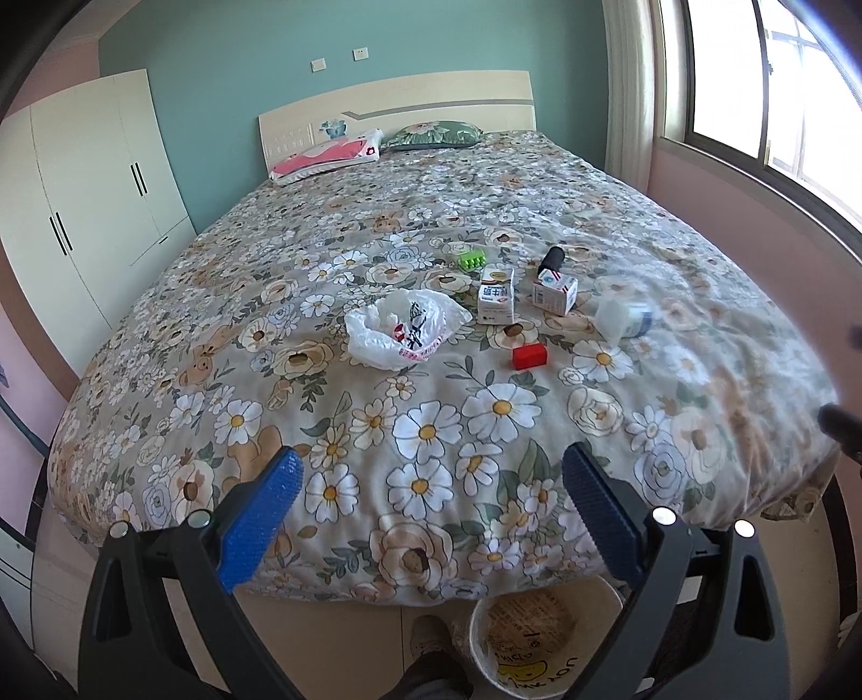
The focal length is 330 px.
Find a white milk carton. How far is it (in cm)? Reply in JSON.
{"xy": [498, 287], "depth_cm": 47.2}
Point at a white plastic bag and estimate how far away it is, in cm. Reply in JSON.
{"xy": [375, 343], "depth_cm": 35.1}
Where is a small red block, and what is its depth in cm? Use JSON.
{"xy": [531, 356], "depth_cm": 38.8}
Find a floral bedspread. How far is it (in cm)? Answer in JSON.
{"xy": [432, 497], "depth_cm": 29.1}
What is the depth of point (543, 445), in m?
0.305
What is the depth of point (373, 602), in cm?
29.3
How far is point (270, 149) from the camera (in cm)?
168.1
